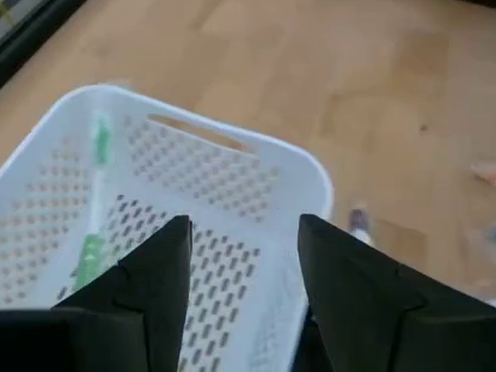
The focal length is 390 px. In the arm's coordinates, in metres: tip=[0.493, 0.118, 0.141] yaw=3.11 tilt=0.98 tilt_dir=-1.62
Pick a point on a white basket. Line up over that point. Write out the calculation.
White basket: at (244, 187)
Spot straight below the gripper: (218, 335)
Offset right in the image ≈ 0.014 m
Offset up in the image ≈ 0.071 m
Image right, in the arm's axes = (cos(yaw), sin(yaw)) = (cos(3.11), sin(3.11)) = (-1.000, 0.032)
Image up, in the arm's axes = (-sin(yaw), cos(yaw)) = (-0.032, -1.000)
Move = offset right * image right + offset up * image up = 0.014 * (-1.000, 0.032) + 0.071 * (-0.032, -1.000) = (-0.016, -0.071) m
Goal = tip + move = (0.493, 0.118) + (-0.016, -0.071) = (0.477, 0.047) m
Distance to move = sqrt((-0.016)^2 + (-0.071)^2) = 0.073 m
Lined up already (within 0.02 m)? 0.073 >= 0.02, so no
